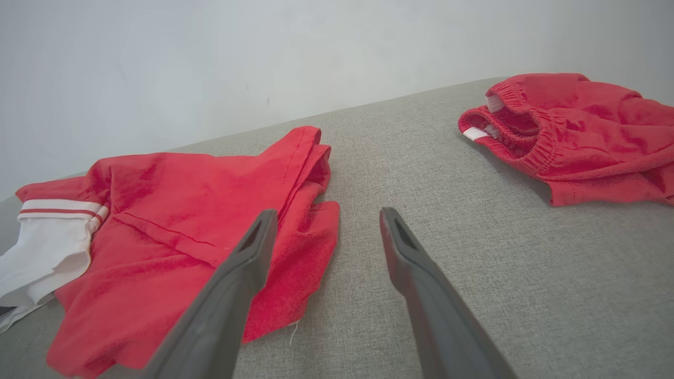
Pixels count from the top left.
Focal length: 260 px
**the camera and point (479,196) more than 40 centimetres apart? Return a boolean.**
False

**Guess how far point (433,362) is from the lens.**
6.2 centimetres

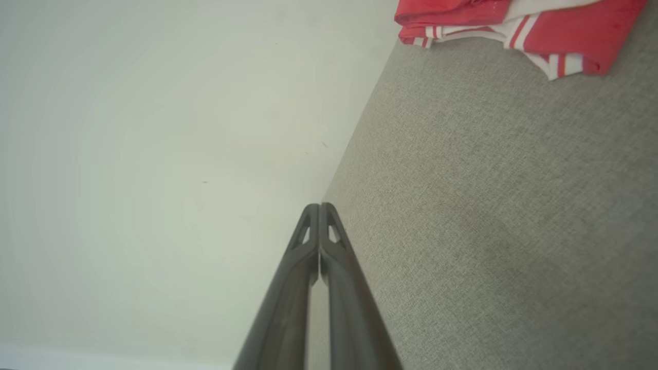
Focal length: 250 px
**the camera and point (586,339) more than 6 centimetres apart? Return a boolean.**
True

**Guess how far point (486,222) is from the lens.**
16.4 centimetres

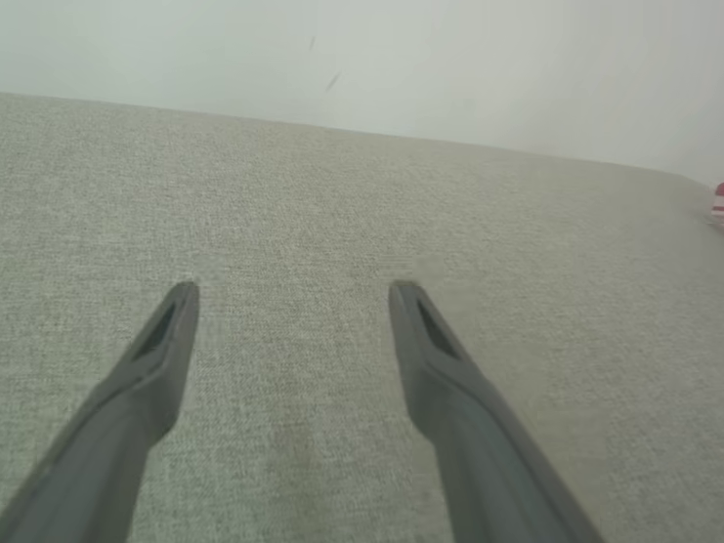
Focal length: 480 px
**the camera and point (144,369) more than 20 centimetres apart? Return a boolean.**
False

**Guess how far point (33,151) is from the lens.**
21.0 centimetres

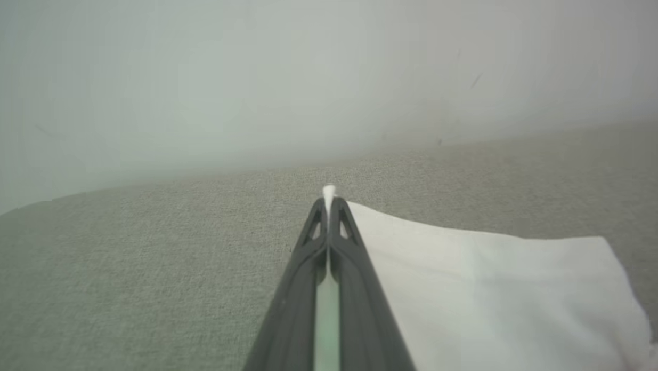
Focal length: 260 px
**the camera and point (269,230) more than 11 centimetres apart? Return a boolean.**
True

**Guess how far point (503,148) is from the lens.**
23.6 centimetres

